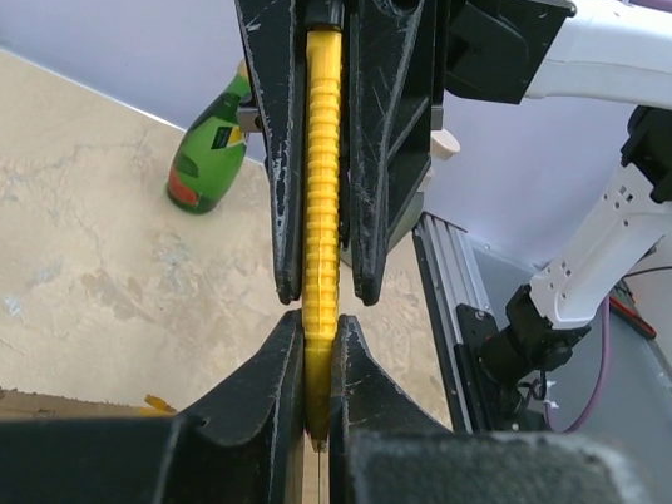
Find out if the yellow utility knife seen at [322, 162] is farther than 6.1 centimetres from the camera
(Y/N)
Y
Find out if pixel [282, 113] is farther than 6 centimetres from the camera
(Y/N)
Y
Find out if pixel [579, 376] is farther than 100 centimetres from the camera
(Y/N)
N
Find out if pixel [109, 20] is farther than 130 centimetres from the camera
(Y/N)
N
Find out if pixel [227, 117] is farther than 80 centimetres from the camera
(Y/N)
N
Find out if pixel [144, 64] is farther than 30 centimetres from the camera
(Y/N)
Y
